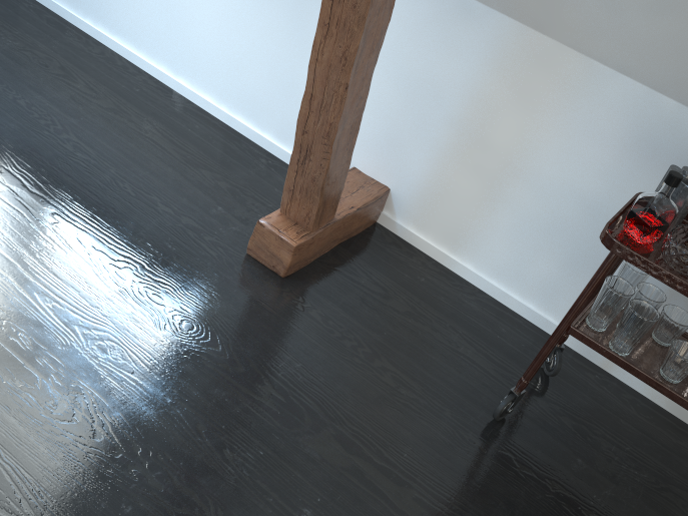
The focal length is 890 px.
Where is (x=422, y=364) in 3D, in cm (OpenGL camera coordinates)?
(25, -34, -293)

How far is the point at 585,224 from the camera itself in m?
3.05

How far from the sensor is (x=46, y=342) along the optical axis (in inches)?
98.3

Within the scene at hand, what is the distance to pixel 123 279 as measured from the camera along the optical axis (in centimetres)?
280

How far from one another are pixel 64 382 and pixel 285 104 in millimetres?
1596

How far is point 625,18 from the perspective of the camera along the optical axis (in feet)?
8.42

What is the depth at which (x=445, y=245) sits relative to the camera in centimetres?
339

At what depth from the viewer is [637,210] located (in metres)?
2.47

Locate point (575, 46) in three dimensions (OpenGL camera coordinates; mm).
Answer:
(725, 665, -2834)

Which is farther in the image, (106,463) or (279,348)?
(279,348)

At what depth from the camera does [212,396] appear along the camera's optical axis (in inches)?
99.8

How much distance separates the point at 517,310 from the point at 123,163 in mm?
1562

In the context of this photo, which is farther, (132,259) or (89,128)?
(89,128)

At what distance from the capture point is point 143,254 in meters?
2.92

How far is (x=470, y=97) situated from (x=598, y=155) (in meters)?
0.48

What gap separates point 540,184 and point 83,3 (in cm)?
227

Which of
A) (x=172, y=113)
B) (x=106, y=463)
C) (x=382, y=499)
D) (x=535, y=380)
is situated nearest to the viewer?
(x=106, y=463)

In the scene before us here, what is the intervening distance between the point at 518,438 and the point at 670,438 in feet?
1.91

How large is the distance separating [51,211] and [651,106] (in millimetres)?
1965

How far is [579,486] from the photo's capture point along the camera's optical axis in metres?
2.71

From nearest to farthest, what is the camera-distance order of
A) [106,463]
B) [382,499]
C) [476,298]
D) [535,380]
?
[106,463] → [382,499] → [535,380] → [476,298]

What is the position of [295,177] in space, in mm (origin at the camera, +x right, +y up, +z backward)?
(-161, 269, -2963)
